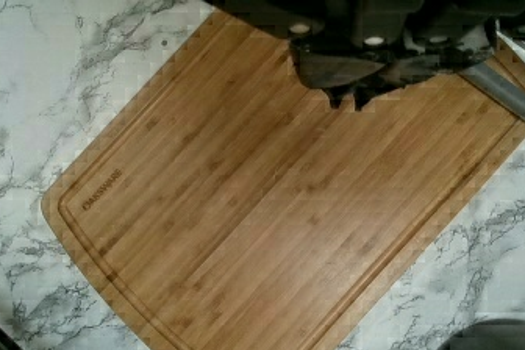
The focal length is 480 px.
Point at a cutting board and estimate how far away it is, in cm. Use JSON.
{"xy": [277, 203], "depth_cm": 44.1}
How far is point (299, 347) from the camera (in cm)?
42.6
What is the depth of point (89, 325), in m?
0.45
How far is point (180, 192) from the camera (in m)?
0.45
